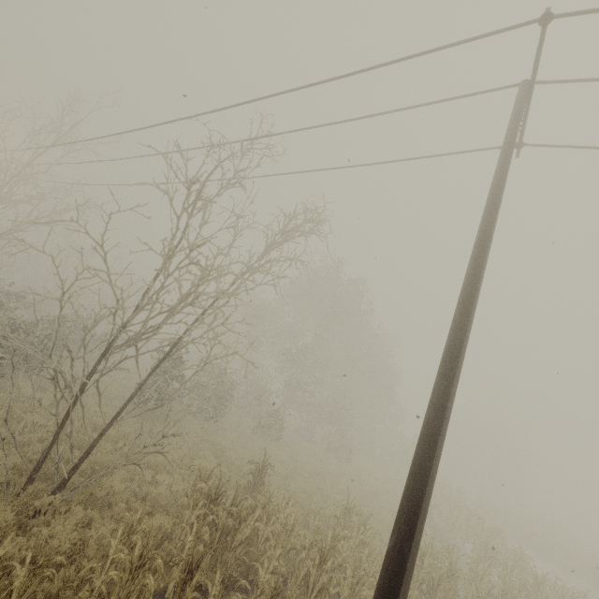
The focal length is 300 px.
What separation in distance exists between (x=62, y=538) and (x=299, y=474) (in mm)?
13018

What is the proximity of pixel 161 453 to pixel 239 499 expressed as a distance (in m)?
4.73

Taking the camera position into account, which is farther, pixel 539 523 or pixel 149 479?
pixel 539 523

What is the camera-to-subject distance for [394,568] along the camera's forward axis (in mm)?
3645

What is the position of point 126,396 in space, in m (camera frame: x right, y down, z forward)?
(-9.56, 5.36, 16.58)

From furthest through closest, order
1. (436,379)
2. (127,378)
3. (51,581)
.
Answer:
1. (127,378)
2. (51,581)
3. (436,379)

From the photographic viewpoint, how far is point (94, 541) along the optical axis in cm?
630

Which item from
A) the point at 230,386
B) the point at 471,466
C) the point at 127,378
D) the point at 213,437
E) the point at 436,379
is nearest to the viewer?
the point at 436,379

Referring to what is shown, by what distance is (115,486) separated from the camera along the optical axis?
25.7 feet

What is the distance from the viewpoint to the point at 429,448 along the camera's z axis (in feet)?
13.4

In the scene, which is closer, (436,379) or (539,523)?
(436,379)

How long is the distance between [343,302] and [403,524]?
24658 millimetres

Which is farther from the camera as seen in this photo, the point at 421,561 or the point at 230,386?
the point at 230,386

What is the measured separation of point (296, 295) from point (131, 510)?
81.2ft

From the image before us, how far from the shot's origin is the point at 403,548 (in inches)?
146

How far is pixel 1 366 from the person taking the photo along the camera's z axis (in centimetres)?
1070
